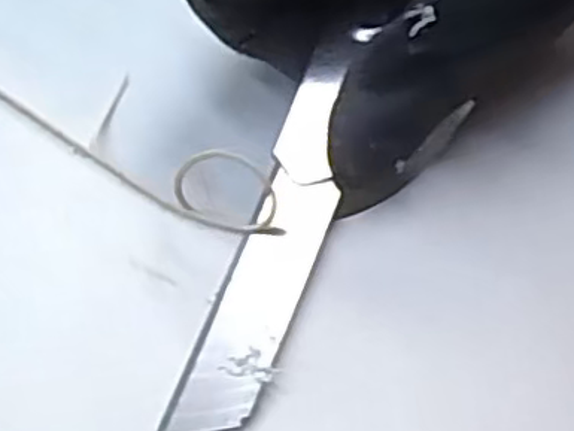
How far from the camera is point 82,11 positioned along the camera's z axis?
9.61 inches

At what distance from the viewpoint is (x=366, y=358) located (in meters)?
0.19

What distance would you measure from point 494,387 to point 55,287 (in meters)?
0.10

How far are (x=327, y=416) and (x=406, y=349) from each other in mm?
24

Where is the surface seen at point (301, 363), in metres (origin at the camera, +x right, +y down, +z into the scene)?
(0.003, 0.033, 0.191)

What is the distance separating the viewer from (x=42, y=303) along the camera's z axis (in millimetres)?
192

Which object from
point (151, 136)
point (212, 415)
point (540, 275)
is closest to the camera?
point (212, 415)

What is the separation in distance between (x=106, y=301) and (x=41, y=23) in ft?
0.31

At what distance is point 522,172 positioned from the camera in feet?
0.69

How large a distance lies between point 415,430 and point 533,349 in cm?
3.3

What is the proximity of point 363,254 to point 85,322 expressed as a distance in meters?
0.07

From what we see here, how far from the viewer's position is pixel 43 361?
187 millimetres

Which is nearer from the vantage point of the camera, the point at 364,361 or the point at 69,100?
the point at 364,361

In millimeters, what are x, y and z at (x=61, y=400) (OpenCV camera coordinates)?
(-50, 41, 183)

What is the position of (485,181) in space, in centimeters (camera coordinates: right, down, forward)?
(4.7, -0.8, 21.1)

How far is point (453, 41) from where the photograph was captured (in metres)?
0.19

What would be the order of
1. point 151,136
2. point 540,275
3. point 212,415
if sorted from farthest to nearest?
point 151,136
point 540,275
point 212,415

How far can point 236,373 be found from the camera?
0.19m

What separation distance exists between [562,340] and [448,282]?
28 mm

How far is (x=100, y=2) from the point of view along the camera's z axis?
0.803ft

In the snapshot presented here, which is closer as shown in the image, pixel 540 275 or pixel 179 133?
pixel 540 275

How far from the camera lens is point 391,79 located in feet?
0.63

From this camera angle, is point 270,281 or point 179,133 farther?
point 179,133
